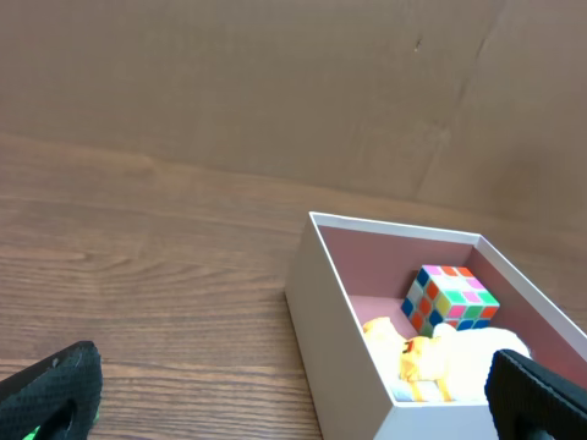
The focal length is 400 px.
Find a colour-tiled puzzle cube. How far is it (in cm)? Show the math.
Location: (448, 297)
Endpoints: (404, 300), (497, 300)
Span in the image = 497 - 404 = 93 px
True span ≈ 8.3 cm
Depth = focal length * true span / span in the image = 400 * 8.3 / 93 = 35.7 cm
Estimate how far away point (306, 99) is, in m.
0.569
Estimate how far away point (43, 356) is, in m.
0.265
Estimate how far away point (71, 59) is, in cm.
49.2
